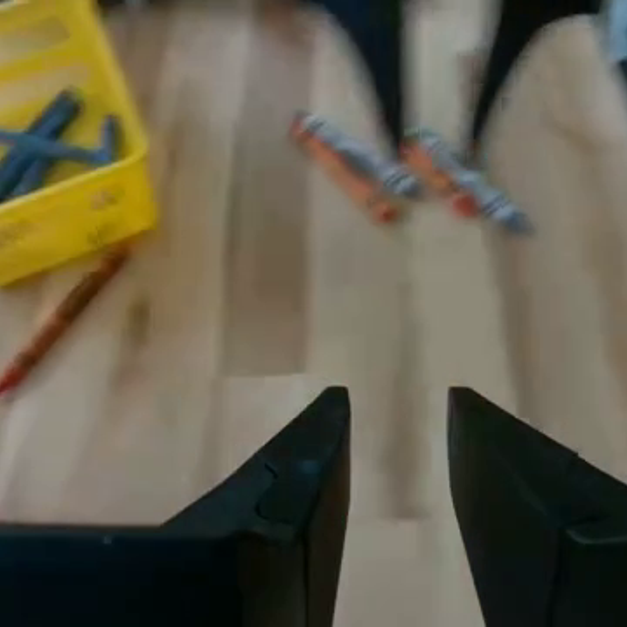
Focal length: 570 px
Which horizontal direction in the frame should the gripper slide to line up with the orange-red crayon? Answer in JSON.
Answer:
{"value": "left"}
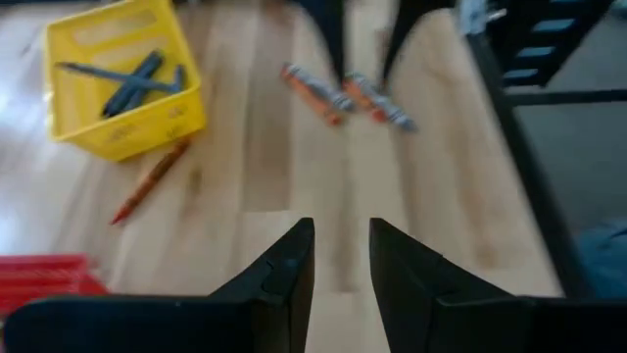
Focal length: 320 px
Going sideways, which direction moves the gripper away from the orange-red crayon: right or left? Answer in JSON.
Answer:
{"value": "right"}
